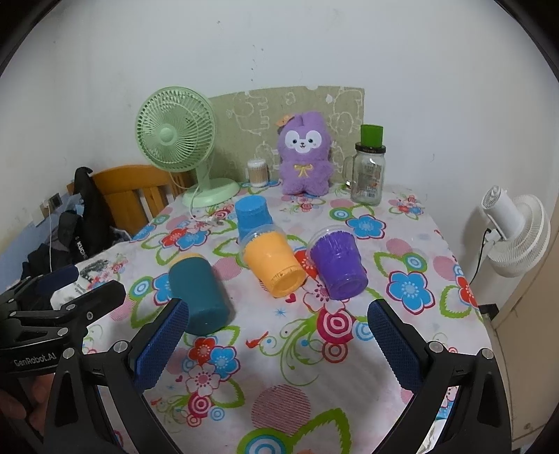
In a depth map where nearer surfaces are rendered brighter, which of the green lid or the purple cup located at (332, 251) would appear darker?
the green lid
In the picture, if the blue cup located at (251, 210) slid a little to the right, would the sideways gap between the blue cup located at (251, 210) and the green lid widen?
no
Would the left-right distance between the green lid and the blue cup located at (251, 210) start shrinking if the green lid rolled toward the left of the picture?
yes
